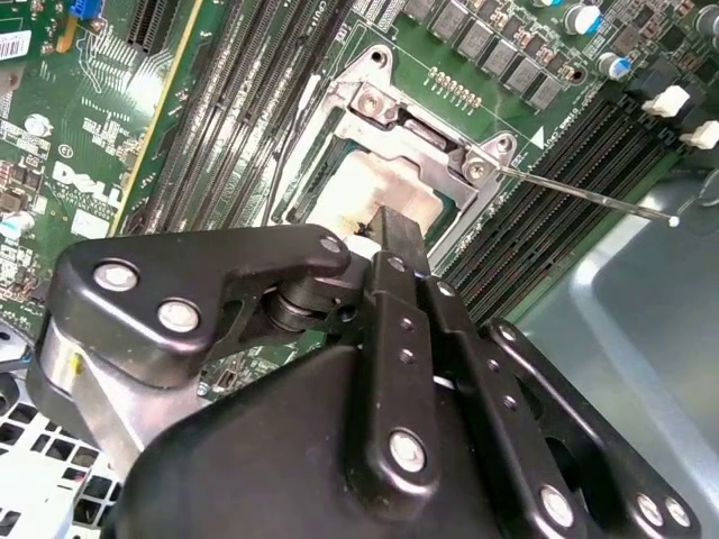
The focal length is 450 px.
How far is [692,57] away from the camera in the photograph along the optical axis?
150 mm

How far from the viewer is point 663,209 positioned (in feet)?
0.569

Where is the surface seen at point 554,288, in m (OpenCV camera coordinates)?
(0.089, 0.009, 0.200)

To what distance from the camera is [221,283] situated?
83 mm

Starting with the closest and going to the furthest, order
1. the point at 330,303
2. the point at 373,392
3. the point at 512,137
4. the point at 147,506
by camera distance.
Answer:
the point at 147,506
the point at 373,392
the point at 330,303
the point at 512,137

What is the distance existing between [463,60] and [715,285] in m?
0.111

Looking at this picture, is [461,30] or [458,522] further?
[461,30]

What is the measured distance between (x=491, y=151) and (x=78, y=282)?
143mm

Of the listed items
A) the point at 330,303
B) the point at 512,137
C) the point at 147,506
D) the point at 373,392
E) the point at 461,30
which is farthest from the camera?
the point at 512,137

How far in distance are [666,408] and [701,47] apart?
0.120 meters

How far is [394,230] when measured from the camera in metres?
0.150

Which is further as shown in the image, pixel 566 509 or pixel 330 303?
pixel 330 303

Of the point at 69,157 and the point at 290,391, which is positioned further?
the point at 69,157

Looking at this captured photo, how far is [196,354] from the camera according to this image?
6.8 cm

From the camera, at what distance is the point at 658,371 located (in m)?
0.146

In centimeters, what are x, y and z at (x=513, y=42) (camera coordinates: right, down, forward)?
(5.2, -7.5, 14.6)

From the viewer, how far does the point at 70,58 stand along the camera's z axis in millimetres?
148

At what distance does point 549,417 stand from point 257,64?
13.6cm

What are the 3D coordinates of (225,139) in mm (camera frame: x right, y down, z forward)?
(-48, -46, 161)

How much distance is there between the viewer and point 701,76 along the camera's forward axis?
0.154 meters

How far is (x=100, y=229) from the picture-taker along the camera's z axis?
183 mm

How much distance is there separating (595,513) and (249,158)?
146mm

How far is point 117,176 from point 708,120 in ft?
0.693
